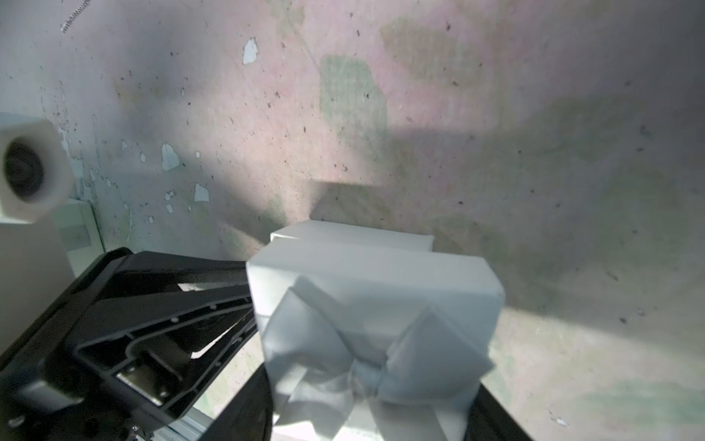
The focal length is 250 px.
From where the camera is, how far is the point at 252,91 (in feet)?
0.454

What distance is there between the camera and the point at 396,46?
0.106m

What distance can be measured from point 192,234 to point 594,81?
0.240 meters

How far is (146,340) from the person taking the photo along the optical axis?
0.359 feet

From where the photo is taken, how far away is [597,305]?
0.101 metres

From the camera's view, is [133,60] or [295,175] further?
[133,60]

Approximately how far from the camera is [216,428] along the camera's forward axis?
64 mm

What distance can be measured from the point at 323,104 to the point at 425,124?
5.2 centimetres

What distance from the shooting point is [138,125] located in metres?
0.184

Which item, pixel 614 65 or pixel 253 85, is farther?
pixel 253 85

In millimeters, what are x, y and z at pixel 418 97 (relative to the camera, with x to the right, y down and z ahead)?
(27, -53, 107)

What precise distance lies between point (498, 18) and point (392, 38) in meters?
0.040

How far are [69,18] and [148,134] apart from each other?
0.099m

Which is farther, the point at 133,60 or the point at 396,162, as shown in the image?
the point at 133,60

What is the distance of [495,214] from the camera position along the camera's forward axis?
0.107m

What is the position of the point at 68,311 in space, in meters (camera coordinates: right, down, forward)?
(-0.123, 0.033, 0.106)

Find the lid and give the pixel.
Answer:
[376, 301]

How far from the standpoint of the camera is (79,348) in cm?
9.4
